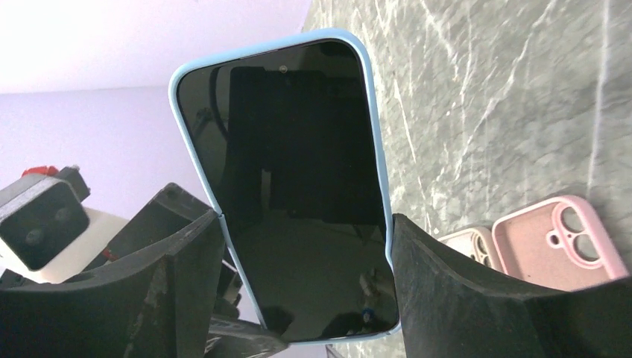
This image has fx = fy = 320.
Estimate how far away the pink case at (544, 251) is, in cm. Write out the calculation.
Physical size ≈ 7.5 cm
Opposite edges: (501, 265), (605, 232)
Apparent size = √((605 - 501)² + (265 - 232)²) = 109 px
Distance = focal length × physical size / apparent size = 320 × 7.5 / 109 = 22.0 cm
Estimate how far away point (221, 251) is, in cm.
13.2
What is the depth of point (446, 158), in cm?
30.8
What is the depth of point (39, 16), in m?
0.544
